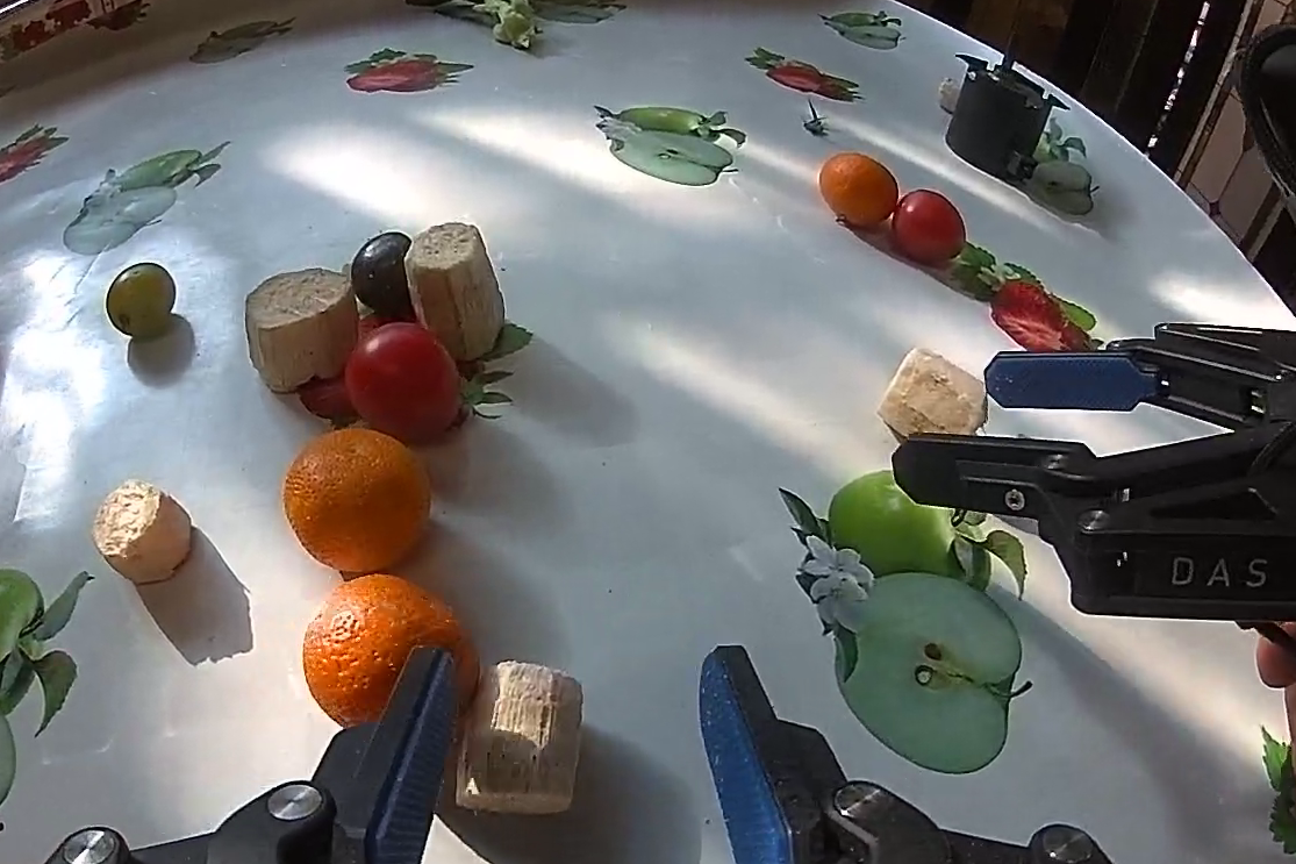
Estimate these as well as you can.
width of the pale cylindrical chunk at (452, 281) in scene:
0.026 m
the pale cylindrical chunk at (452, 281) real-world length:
0.043 m
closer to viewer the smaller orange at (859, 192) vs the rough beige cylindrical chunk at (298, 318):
The rough beige cylindrical chunk
